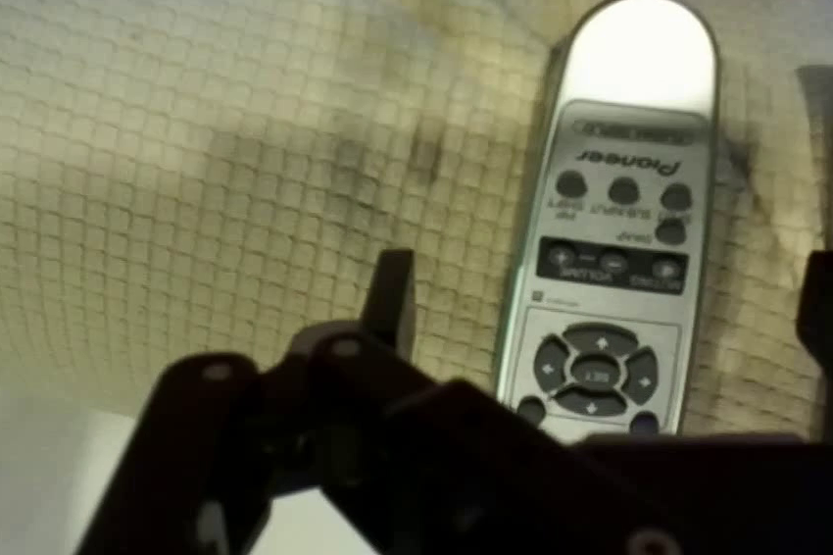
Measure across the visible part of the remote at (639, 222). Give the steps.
True size ≈ 4.3 cm
Edges: (525, 202), (706, 234)
Size in pixels = √((706 − 525)² + (234 − 202)²) = 184 px
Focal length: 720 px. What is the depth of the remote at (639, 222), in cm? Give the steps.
Distance from the camera = focal length × true size ÷ size in pixels = 720 × 4.3 ÷ 184 = 16.8 cm
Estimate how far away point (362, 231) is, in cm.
19.4
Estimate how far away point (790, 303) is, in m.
0.184
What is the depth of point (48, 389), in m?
0.250
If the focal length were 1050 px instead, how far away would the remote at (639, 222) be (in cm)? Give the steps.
Distance from the camera = focal length × true size ÷ size in pixels = 1050 × 4.3 ÷ 184 = 24.5 cm
